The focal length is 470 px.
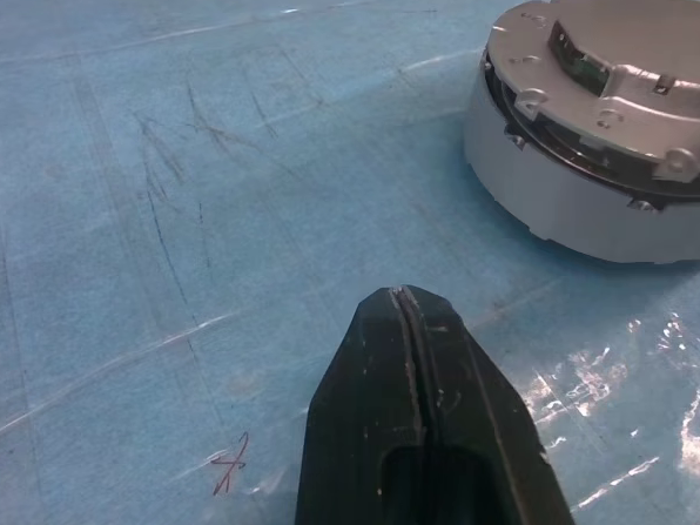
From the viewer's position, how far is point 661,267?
14.2 cm

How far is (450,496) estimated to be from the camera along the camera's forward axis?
0.199ft

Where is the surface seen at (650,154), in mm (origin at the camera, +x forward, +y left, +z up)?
(106, -69, 25)

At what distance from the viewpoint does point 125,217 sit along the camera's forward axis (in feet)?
0.47

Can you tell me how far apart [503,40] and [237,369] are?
0.384 ft

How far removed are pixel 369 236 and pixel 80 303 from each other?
0.08 metres

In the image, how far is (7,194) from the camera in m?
0.15

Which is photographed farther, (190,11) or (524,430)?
(190,11)

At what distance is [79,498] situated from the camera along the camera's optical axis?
0.324 ft

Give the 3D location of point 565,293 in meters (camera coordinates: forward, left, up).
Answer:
(0.136, -0.063, -0.009)

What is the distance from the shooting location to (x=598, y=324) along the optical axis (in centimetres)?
13.1

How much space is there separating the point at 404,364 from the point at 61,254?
0.12m

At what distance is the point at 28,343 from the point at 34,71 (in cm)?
13.0

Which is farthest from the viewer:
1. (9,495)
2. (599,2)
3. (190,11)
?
(190,11)

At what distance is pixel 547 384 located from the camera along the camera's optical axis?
0.392 feet

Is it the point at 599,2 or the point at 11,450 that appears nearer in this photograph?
the point at 11,450

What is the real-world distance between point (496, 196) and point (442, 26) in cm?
12.0

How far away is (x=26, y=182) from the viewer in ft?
0.49

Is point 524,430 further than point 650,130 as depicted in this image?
No

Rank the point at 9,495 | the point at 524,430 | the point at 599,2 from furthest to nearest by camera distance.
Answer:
the point at 599,2, the point at 9,495, the point at 524,430

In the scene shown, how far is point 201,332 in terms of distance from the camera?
0.12 m

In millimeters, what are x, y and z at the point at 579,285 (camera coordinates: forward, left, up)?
(137, -68, -7)

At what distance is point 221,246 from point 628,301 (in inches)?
4.80
